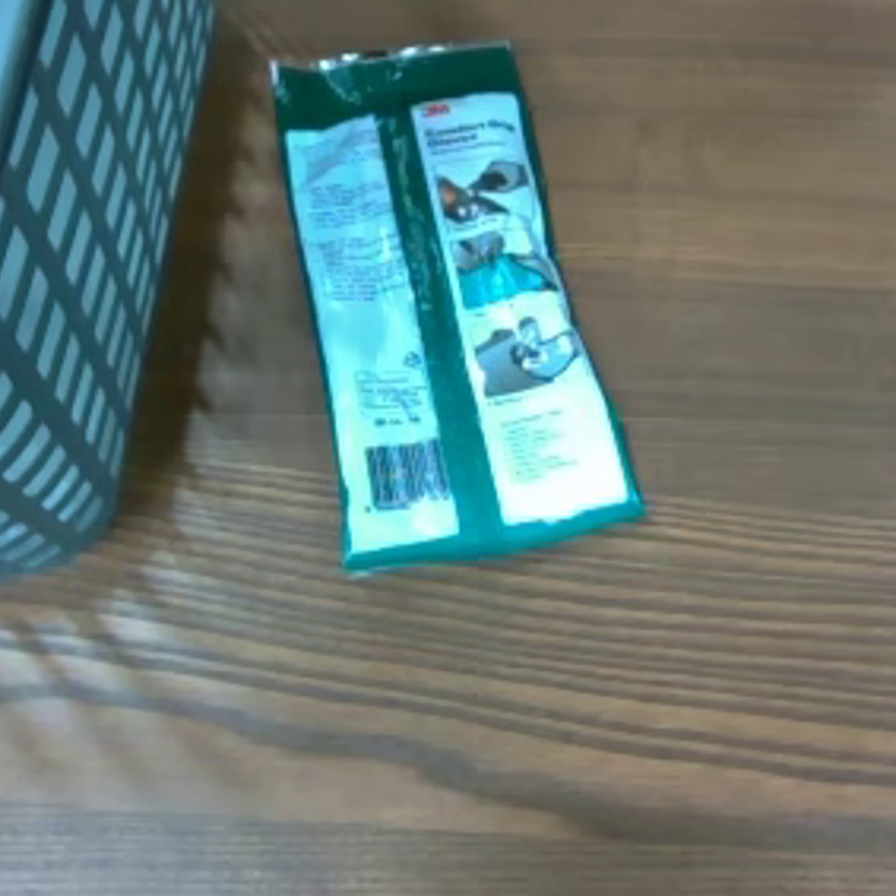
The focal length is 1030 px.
<question>Teleop here, how wide is the packet so I can set the jaws (cm)?</question>
<answer>12.3</answer>
